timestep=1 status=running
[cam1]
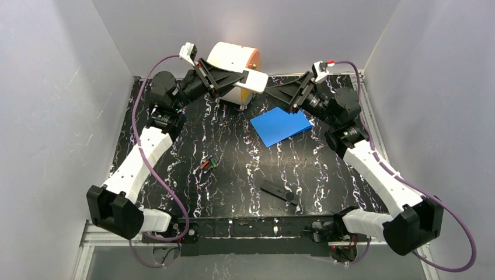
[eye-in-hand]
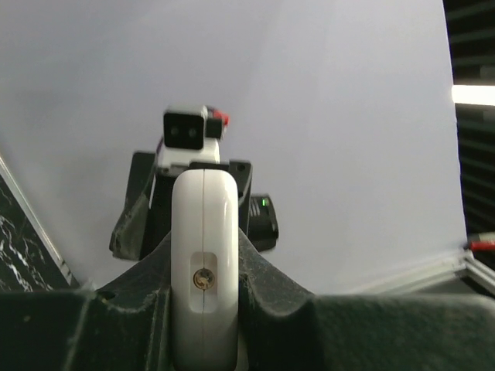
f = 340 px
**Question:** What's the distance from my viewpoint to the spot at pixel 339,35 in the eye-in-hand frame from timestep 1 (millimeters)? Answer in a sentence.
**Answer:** The depth at the spot at pixel 339,35 in the eye-in-hand frame from timestep 1 is 693 mm.

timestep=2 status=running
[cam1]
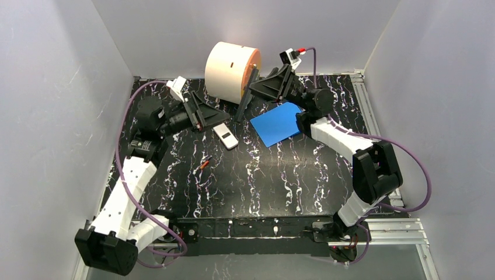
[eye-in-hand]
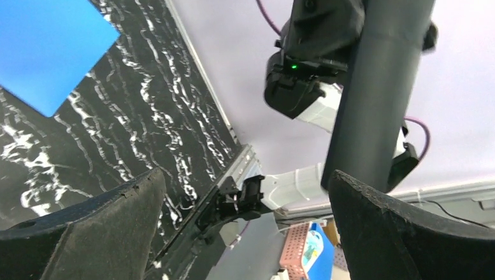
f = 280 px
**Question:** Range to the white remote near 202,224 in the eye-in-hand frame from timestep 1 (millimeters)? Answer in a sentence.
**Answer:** The depth at the white remote near 202,224 in the eye-in-hand frame from timestep 1 is 79 mm.

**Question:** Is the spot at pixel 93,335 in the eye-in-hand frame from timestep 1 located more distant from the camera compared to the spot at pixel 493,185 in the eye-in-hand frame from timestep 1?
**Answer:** no

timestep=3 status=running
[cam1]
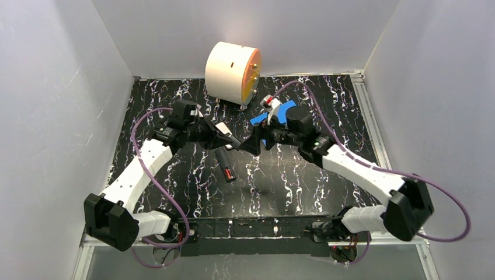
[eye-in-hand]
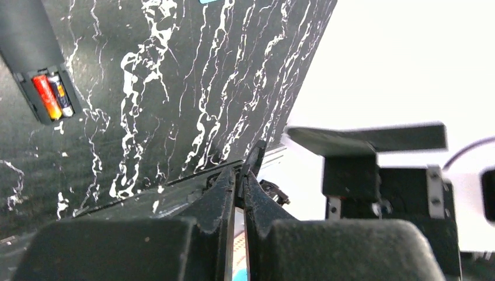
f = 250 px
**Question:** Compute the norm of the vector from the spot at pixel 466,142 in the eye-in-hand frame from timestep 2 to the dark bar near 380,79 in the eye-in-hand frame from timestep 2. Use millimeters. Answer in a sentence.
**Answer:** The segment joining the spot at pixel 466,142 in the eye-in-hand frame from timestep 2 and the dark bar near 380,79 in the eye-in-hand frame from timestep 2 has a length of 745 mm.

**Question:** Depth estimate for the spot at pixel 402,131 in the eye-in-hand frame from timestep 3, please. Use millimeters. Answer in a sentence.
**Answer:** Seen from the camera, the spot at pixel 402,131 in the eye-in-hand frame from timestep 3 lies at a depth of 200 mm.

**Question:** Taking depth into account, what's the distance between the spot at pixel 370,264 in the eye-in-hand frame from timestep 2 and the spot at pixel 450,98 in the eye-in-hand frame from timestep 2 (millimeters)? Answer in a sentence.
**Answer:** The distance from the spot at pixel 370,264 in the eye-in-hand frame from timestep 2 to the spot at pixel 450,98 in the eye-in-hand frame from timestep 2 is 757 mm.

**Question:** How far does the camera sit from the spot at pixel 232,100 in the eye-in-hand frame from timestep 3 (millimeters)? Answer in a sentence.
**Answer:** The camera sees the spot at pixel 232,100 in the eye-in-hand frame from timestep 3 at a depth of 481 mm.

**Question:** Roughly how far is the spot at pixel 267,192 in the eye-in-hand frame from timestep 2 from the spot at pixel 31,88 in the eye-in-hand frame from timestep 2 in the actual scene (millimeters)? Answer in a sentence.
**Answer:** The straight-line distance between the spot at pixel 267,192 in the eye-in-hand frame from timestep 2 and the spot at pixel 31,88 in the eye-in-hand frame from timestep 2 is 438 mm.

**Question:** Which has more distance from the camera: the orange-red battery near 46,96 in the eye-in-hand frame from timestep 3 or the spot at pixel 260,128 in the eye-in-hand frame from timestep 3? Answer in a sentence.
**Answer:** Of the pair the spot at pixel 260,128 in the eye-in-hand frame from timestep 3 and the orange-red battery near 46,96 in the eye-in-hand frame from timestep 3, the one farther out is the spot at pixel 260,128 in the eye-in-hand frame from timestep 3.

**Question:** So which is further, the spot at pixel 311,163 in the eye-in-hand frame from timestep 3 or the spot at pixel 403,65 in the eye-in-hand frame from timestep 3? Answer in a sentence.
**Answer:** From the camera's viewpoint, the farther of the spot at pixel 311,163 in the eye-in-hand frame from timestep 3 and the spot at pixel 403,65 in the eye-in-hand frame from timestep 3 is the spot at pixel 311,163 in the eye-in-hand frame from timestep 3.

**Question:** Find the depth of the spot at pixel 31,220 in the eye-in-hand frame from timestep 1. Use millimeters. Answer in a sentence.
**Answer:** The distance from the camera to the spot at pixel 31,220 in the eye-in-hand frame from timestep 1 comes out to 686 mm.

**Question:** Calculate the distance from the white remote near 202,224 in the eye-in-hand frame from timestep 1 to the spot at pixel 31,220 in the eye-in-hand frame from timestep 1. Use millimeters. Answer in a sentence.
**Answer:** A straight line from the white remote near 202,224 in the eye-in-hand frame from timestep 1 to the spot at pixel 31,220 in the eye-in-hand frame from timestep 1 would be 768 mm long.

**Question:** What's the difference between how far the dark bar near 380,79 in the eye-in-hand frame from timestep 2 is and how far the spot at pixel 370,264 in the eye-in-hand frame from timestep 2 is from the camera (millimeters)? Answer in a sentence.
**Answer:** The offset in depth of the dark bar near 380,79 in the eye-in-hand frame from timestep 2 relative to the spot at pixel 370,264 in the eye-in-hand frame from timestep 2 is 64 mm.

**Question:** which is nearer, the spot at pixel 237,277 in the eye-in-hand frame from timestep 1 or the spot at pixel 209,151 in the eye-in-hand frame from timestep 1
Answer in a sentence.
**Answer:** In the comparison between the spot at pixel 237,277 in the eye-in-hand frame from timestep 1 and the spot at pixel 209,151 in the eye-in-hand frame from timestep 1, the closer to the camera is the spot at pixel 237,277 in the eye-in-hand frame from timestep 1.

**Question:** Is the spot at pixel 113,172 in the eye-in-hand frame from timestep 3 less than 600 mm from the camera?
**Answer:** yes

